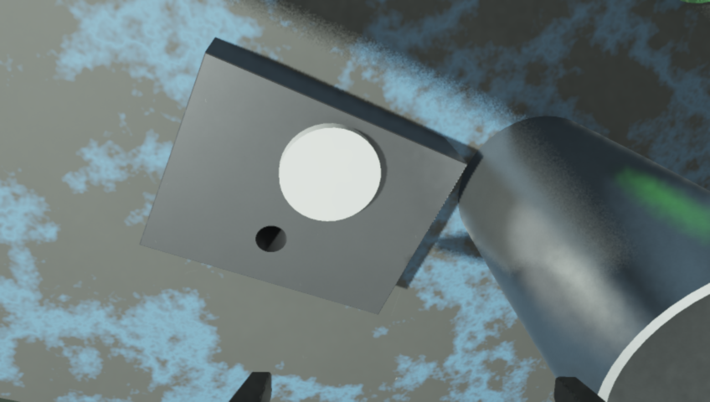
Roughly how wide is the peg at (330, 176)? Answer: ~45 millimetres.
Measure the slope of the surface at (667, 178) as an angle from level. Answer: ~89°.
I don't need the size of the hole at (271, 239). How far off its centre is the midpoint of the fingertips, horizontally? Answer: ~44 millimetres.
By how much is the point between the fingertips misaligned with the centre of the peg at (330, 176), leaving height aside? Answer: ~25 millimetres.
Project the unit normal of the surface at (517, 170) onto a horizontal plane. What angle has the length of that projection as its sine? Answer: ~88°.
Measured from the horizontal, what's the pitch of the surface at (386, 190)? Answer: ~0°.
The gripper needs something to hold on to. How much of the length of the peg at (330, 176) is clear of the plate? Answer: ~6 millimetres.
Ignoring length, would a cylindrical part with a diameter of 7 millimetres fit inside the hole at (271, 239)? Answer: Yes.
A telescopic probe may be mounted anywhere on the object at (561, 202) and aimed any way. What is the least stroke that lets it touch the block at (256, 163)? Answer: ~19 millimetres.
